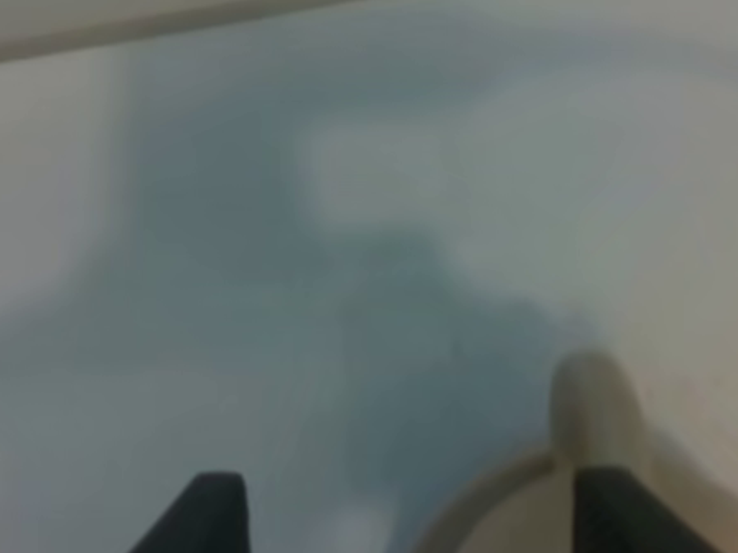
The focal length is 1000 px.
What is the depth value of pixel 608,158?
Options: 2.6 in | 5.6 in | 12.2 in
12.2 in

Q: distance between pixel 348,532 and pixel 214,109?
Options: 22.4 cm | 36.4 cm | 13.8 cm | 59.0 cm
13.8 cm

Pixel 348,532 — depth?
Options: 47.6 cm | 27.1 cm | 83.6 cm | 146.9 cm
27.1 cm

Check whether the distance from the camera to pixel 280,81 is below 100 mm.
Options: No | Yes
No

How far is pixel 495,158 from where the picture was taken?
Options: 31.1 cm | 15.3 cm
31.1 cm

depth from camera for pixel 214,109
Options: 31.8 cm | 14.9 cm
31.8 cm

